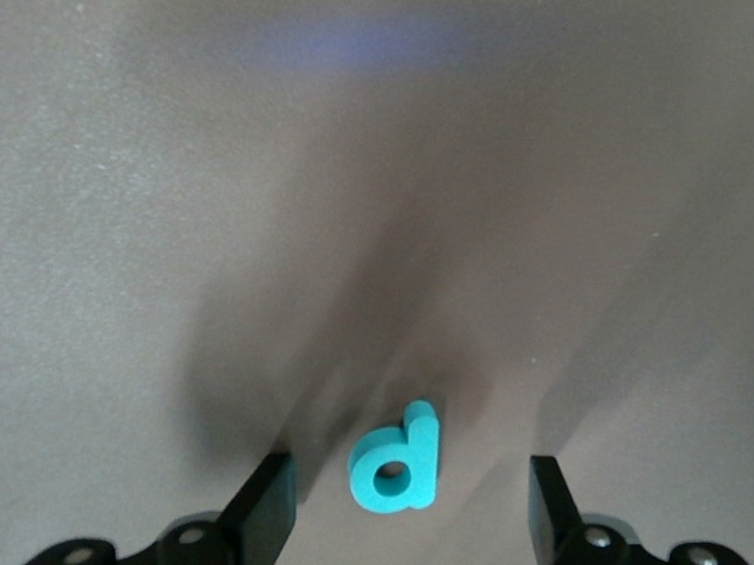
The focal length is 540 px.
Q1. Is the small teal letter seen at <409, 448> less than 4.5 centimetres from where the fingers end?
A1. yep

